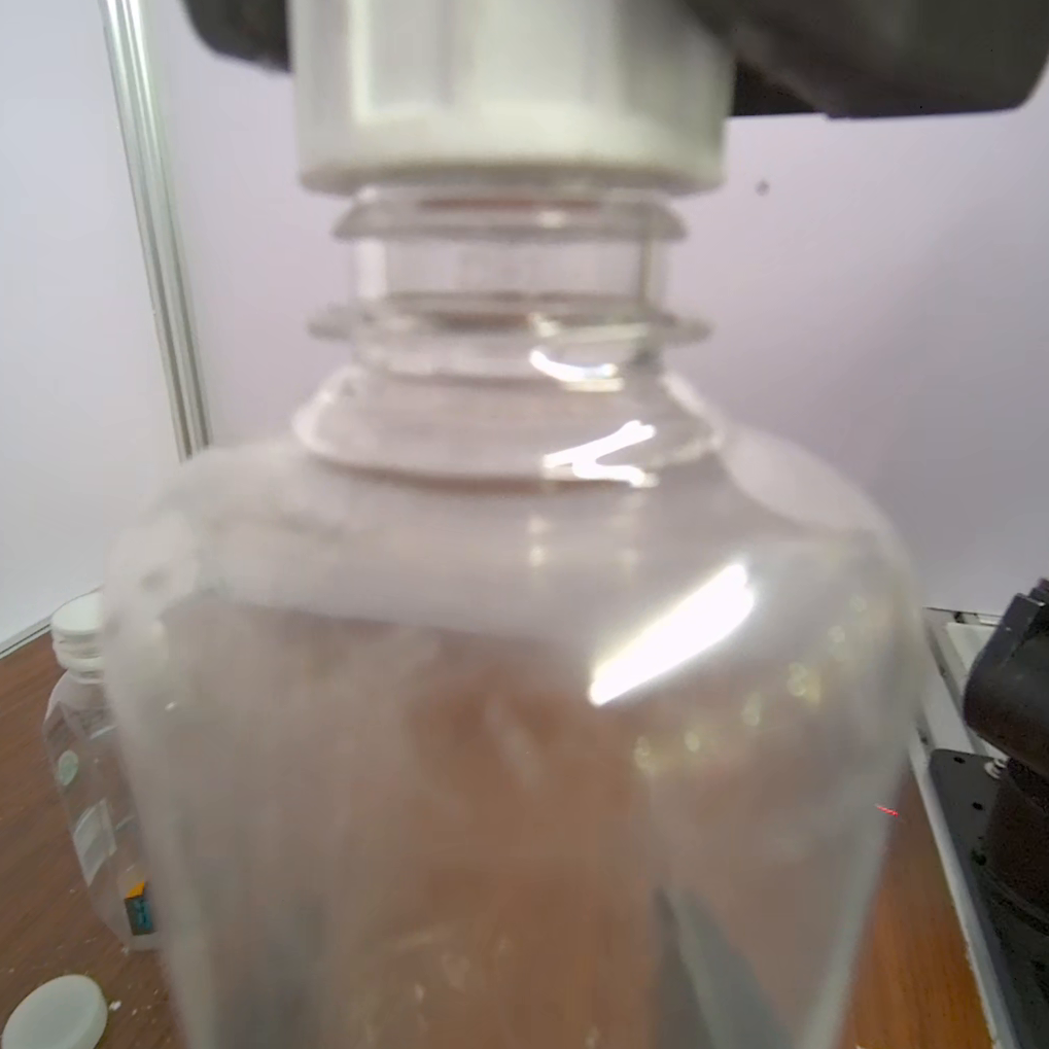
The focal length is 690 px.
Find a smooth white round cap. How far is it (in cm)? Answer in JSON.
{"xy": [57, 1025], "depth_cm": 30.8}
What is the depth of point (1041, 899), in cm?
33.3
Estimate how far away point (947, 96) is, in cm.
6.7
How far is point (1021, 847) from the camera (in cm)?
33.8
